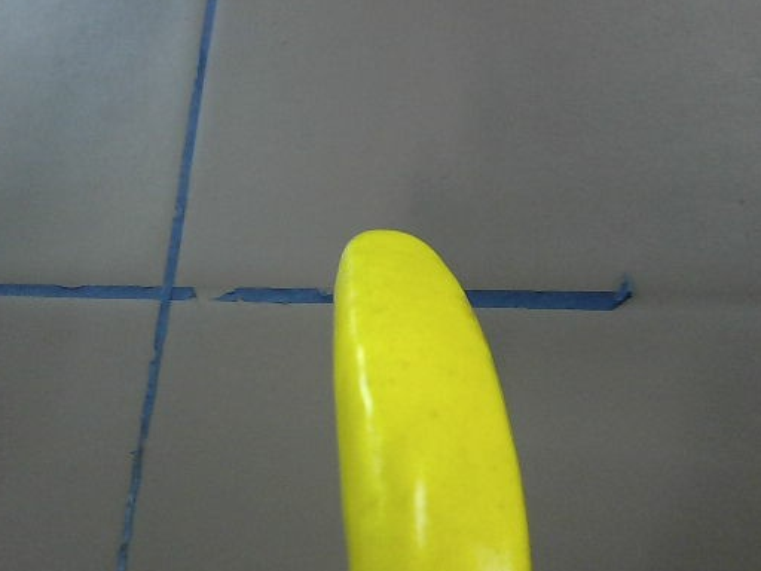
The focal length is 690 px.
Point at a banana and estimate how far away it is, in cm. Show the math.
Pixel: (430, 475)
Endpoints: (339, 448), (510, 438)
Apparent span = sqrt((510 - 339)**2 + (448 - 438)**2) = 171 px
Real span ~ 3.6 cm
Depth = focal length * real span / apparent span = 690 * 3.6 / 171 = 14.5 cm
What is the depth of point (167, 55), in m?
0.55
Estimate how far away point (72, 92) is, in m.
0.59
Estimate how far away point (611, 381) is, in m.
0.35
